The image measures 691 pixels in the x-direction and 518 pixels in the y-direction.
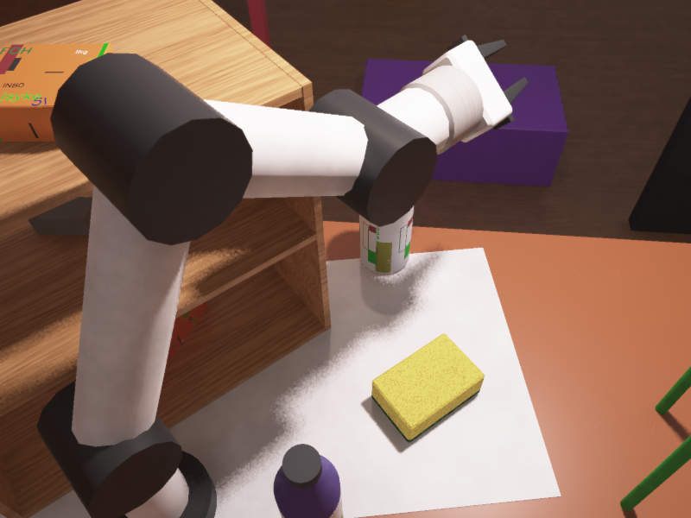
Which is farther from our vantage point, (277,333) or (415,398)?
(277,333)

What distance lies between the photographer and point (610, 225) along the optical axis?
188.3cm

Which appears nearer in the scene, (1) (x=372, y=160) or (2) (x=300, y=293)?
(1) (x=372, y=160)

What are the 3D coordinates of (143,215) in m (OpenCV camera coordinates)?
(-0.101, -0.022, 0.297)

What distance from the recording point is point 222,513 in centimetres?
59.0

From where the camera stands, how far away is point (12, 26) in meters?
0.52

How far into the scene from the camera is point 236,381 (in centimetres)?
67.3

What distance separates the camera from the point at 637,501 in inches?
22.01

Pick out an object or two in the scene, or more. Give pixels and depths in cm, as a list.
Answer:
- block (65, 218): 57.5 cm
- bottle (307, 485): 44.8 cm

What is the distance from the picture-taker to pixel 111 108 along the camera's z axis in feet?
0.97

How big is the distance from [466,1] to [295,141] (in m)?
2.75

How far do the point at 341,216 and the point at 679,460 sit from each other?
1.51 meters

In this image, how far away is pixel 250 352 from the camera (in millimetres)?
696

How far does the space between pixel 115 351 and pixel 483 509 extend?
402mm

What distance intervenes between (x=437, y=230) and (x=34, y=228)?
0.50m

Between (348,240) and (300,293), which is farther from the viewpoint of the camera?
(348,240)

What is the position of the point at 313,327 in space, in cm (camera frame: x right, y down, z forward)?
(-3.8, 8.3, 71.6)

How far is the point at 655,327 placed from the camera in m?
0.71
